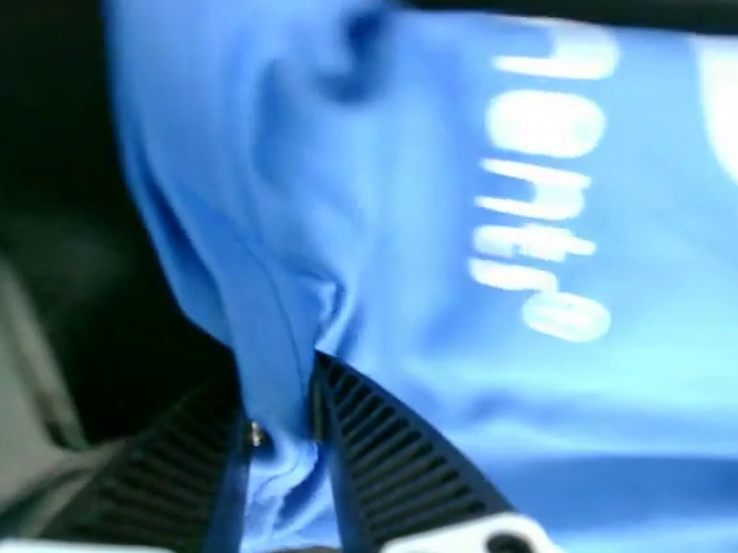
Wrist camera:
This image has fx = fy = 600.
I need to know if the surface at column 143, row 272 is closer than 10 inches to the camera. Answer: Yes.
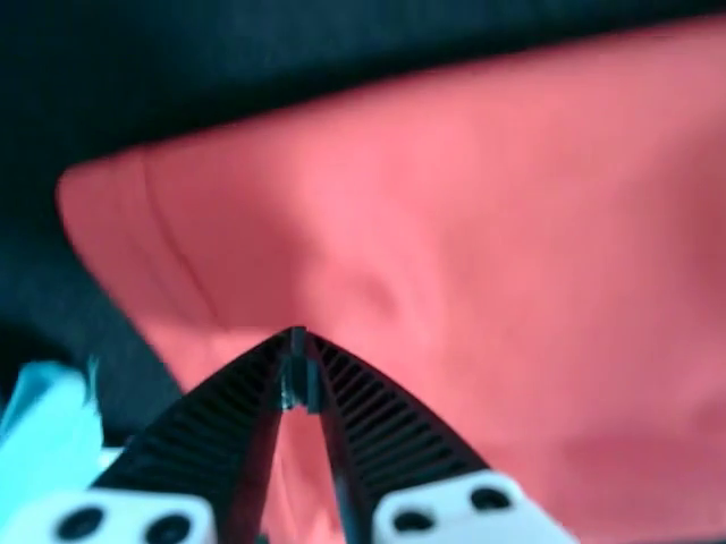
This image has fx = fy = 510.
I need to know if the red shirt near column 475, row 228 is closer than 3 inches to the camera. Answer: No.
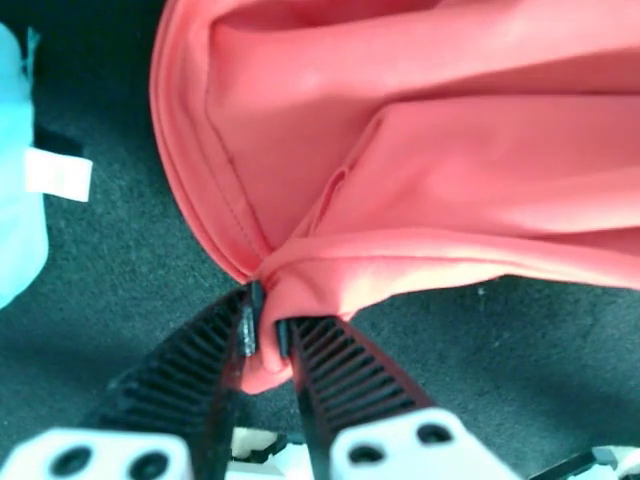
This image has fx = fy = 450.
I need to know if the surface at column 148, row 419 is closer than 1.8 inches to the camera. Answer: No.
